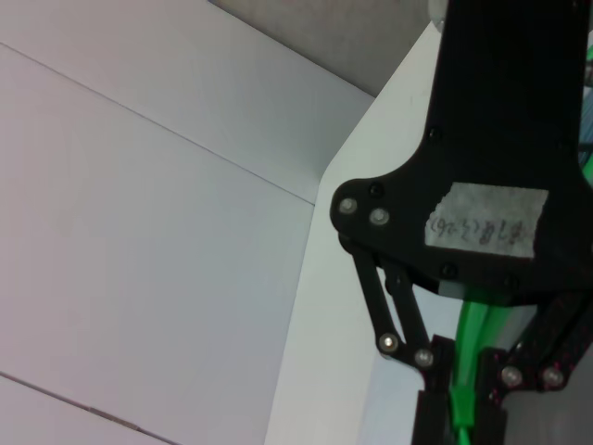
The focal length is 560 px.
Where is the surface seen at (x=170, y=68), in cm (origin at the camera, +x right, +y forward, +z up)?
(-16.8, 79.1, 21.9)

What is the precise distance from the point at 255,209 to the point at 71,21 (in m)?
0.349

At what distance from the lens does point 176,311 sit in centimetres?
57.6

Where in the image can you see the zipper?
(464, 408)

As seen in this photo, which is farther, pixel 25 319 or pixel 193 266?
pixel 193 266

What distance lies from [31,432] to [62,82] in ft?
1.370

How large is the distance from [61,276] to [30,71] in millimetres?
281

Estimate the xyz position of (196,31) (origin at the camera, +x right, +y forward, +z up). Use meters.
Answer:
(-0.141, 0.861, 0.294)

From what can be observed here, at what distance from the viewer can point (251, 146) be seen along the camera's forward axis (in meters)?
0.784

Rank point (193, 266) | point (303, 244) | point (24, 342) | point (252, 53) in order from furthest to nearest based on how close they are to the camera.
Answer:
point (252, 53)
point (303, 244)
point (193, 266)
point (24, 342)

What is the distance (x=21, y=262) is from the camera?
53.2 cm

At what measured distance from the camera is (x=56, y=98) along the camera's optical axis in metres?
0.669

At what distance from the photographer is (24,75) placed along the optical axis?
2.188ft

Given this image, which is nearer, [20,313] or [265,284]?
[20,313]

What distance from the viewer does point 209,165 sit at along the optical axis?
2.375ft

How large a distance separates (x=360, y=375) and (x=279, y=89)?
0.569 m

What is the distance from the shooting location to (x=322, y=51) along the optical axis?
92.9 centimetres

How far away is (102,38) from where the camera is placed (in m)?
0.761
